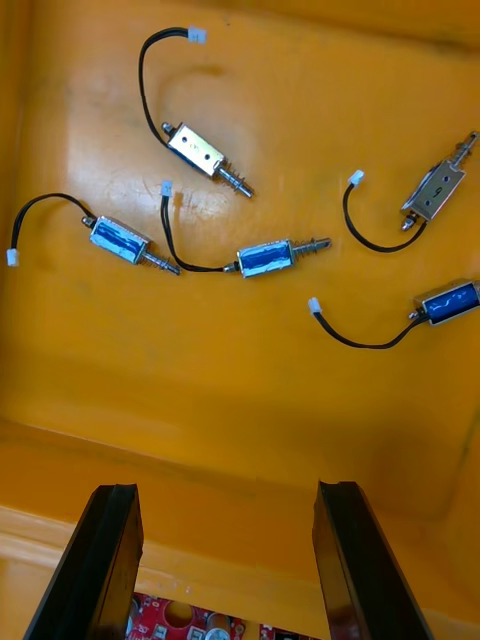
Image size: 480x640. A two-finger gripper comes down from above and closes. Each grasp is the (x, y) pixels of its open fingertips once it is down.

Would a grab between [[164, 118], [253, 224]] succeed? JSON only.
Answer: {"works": true}

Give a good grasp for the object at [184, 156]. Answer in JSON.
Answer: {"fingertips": [[201, 187], [228, 146]]}

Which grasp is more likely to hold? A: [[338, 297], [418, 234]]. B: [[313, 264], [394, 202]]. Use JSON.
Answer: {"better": "B", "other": "slips"}

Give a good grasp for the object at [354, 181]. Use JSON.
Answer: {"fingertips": [[326, 242], [372, 215]]}

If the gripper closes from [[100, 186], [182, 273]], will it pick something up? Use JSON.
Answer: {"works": false, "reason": "slips"}

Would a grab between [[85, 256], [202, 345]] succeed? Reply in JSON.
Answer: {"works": false, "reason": "misses"}

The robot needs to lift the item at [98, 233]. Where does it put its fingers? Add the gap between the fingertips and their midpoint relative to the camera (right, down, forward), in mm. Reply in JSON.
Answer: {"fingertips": [[89, 252], [196, 207]], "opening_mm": 68, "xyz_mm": [-51, -46, 226]}

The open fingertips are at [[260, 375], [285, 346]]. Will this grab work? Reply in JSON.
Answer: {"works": false, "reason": "misses"}

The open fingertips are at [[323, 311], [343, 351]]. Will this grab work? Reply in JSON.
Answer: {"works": false, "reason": "finger_hits_object"}

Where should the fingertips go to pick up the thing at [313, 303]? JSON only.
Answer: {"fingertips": [[318, 348], [349, 314]]}

